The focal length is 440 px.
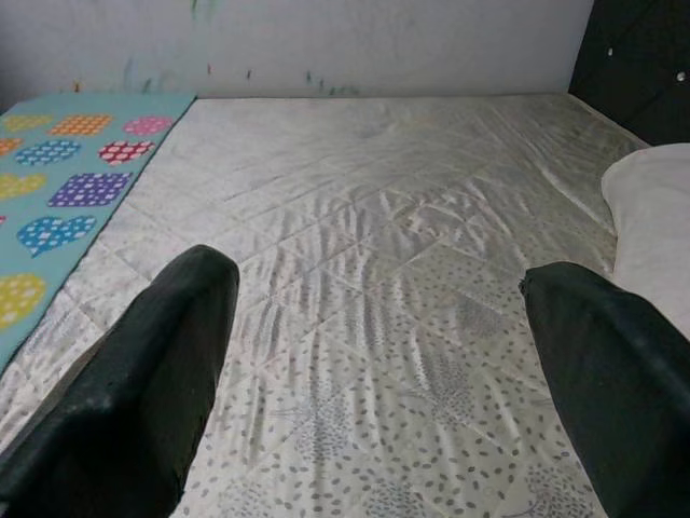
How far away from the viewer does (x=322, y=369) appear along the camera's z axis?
0.56m

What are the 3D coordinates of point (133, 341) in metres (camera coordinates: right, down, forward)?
(-0.031, 0.013, 0.064)

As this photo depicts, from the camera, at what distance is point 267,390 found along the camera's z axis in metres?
0.53

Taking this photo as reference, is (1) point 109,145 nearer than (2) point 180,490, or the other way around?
(2) point 180,490

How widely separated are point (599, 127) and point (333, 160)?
2.480ft

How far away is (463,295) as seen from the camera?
669 millimetres

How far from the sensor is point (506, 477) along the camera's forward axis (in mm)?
449

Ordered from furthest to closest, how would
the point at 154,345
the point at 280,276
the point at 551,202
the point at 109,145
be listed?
the point at 109,145 → the point at 551,202 → the point at 280,276 → the point at 154,345

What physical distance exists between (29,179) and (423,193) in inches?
33.07

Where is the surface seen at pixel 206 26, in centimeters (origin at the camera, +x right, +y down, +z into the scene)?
(-41.3, -67.3, 128.9)

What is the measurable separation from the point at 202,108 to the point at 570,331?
54.49 inches

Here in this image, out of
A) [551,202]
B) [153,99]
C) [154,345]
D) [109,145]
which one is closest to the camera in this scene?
[154,345]

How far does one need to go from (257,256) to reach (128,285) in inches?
7.96

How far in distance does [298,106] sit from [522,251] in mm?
850

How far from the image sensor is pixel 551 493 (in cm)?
43.8

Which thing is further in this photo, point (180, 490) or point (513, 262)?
point (513, 262)

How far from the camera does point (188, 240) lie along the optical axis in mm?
778

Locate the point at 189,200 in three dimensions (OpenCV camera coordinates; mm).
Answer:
(-319, -111, 889)

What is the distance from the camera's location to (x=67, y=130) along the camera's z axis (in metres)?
1.15

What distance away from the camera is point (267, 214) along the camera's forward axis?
844 mm

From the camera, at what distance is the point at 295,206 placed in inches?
34.11

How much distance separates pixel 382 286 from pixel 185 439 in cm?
61.3
